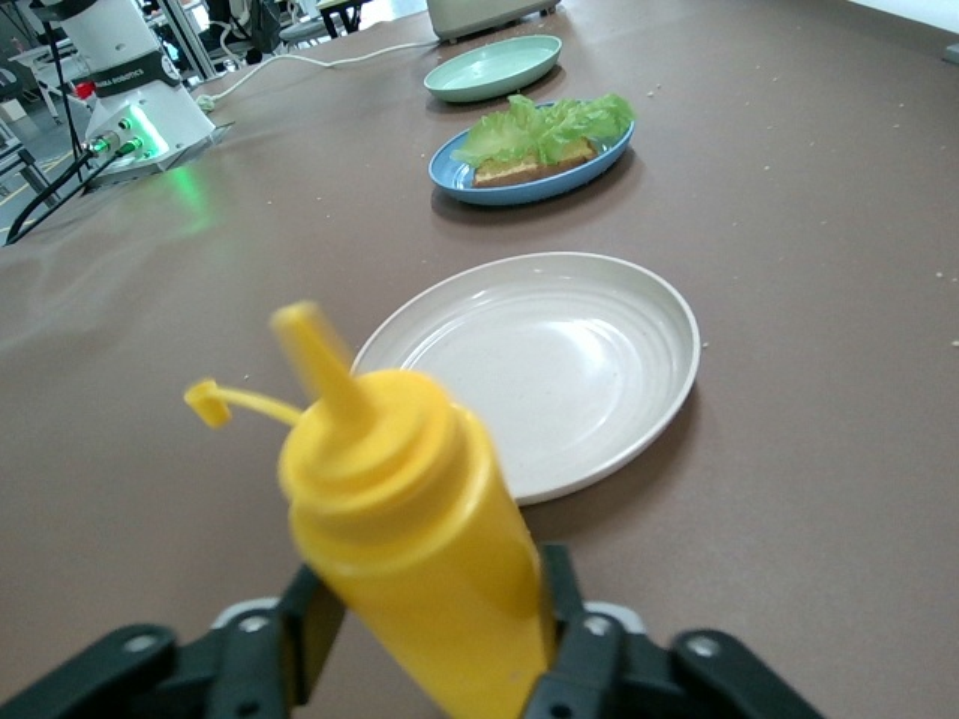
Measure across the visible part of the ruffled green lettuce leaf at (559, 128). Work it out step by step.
Real span ≈ 15.0 cm
Edge pixels: (470, 132), (629, 125)
Apparent span = √((629 − 470)² + (132 − 125)²) = 159 px
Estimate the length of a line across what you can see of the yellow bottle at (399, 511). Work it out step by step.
Real span ≈ 4.2 cm
Edge pixels: (325, 580), (485, 433)
Apparent span = √((485 − 325)² + (580 − 433)²) = 217 px
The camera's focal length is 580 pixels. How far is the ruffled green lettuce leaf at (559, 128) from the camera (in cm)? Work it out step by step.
Distance = focal length × real span / apparent span = 580 × 15.0 / 159 = 54.7 cm
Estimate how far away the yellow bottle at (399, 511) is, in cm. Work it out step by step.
Distance = focal length × real span / apparent span = 580 × 4.2 / 217 = 11.2 cm
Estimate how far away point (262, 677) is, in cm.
9.5
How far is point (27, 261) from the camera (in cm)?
75.8
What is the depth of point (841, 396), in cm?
27.6
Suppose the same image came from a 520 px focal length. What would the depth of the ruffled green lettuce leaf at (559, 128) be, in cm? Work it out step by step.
Distance = focal length × real span / apparent span = 520 × 15.0 / 159 = 49.1 cm
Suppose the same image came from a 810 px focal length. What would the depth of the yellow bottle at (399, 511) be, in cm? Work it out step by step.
Distance = focal length × real span / apparent span = 810 × 4.2 / 217 = 15.7 cm
